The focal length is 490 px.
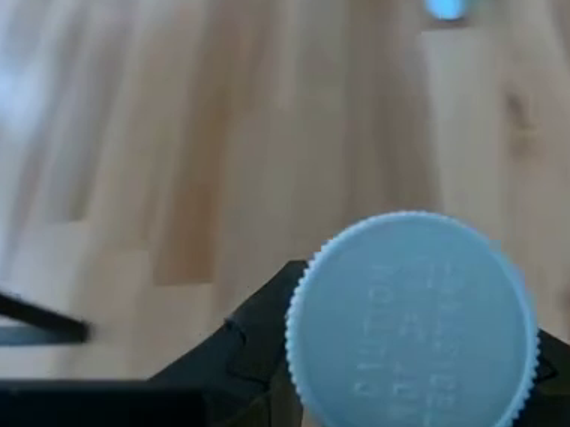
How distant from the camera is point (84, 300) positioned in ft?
0.966

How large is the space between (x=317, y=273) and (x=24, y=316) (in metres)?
0.218

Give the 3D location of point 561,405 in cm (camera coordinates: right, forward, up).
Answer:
(3.0, 5.1, -2.1)

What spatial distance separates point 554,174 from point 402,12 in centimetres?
15.5

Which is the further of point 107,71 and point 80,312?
point 107,71

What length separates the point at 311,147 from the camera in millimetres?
301

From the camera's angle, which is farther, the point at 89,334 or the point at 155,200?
the point at 155,200

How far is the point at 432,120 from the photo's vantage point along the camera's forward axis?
0.945ft

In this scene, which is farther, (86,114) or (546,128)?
(86,114)

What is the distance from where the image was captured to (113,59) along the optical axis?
1.237 feet

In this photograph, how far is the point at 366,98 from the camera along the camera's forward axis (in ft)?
1.006

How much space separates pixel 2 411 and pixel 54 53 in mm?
419

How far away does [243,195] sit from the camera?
0.298 m

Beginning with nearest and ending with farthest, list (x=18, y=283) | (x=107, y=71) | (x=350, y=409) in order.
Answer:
1. (x=350, y=409)
2. (x=18, y=283)
3. (x=107, y=71)

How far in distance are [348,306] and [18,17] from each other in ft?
1.544

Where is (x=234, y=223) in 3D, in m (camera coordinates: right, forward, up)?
(-0.029, 0.292, -0.006)

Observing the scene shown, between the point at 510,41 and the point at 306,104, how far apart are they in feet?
0.452

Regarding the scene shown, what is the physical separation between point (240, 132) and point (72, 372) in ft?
0.558

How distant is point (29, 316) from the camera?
23.9 cm

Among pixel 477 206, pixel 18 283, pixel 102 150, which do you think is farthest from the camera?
pixel 102 150

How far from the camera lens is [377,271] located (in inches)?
2.35

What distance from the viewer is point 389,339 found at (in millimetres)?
57

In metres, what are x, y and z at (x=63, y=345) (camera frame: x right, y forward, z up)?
(-0.124, 0.285, -0.074)
